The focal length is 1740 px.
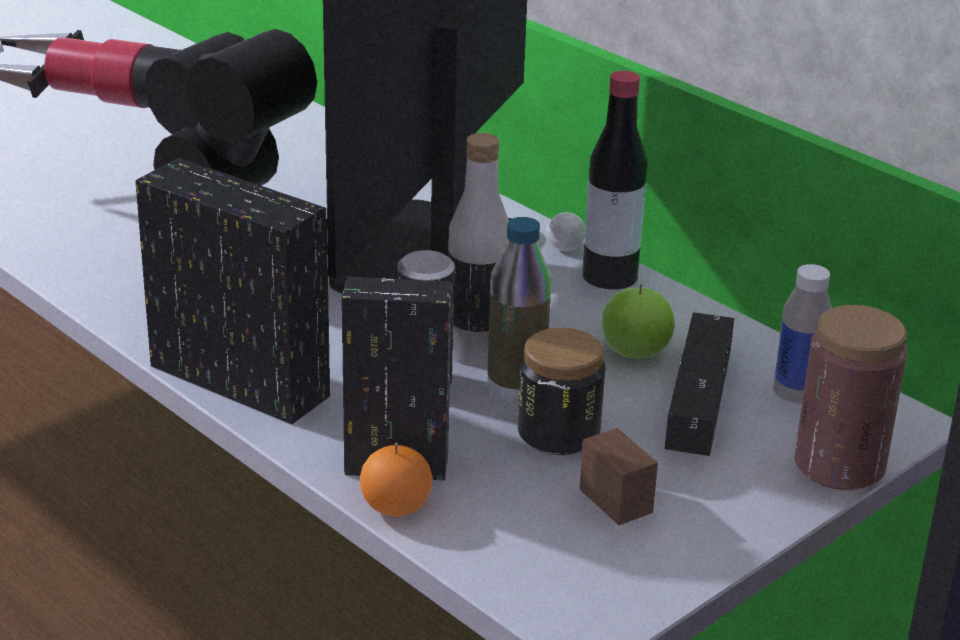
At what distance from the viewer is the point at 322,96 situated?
2507 millimetres

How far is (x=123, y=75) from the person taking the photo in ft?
6.034

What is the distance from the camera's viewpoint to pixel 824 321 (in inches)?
59.37

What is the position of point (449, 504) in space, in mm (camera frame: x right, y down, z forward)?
(-27, 161, 1516)

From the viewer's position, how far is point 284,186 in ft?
6.675

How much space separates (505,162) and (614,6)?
84.87 inches

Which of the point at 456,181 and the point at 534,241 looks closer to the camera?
the point at 534,241

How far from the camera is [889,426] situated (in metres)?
1.524

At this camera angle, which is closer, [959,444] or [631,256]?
[959,444]

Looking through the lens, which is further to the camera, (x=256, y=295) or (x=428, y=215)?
(x=428, y=215)

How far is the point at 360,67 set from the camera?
158.0 centimetres

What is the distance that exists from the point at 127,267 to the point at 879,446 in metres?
0.817

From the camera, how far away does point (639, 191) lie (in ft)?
5.898

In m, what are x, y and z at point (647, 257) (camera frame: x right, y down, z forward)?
(0.205, -0.076, 2.124)

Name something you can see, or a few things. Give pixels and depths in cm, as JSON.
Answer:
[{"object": "jar", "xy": [851, 397], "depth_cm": 149.4}, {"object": "bottle", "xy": [616, 191], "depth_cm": 178.8}]

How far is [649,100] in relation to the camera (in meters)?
2.031

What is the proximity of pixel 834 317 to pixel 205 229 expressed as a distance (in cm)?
56.4

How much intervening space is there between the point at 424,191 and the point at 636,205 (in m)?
0.324
